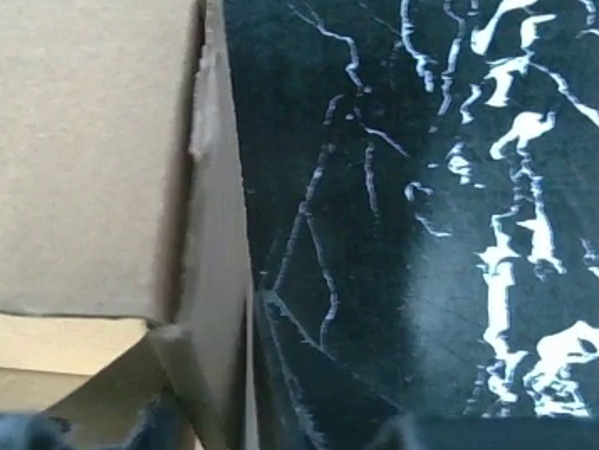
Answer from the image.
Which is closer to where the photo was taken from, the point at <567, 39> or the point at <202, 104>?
point at <202, 104>
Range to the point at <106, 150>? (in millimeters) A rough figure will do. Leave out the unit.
88
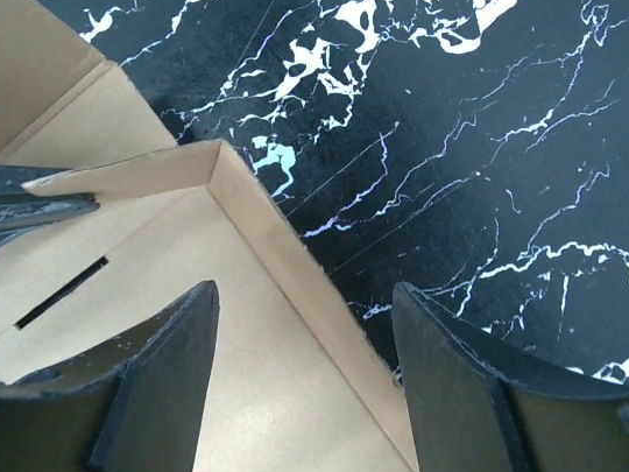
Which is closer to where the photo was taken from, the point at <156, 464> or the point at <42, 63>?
point at <156, 464>
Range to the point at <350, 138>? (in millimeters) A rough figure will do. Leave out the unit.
231
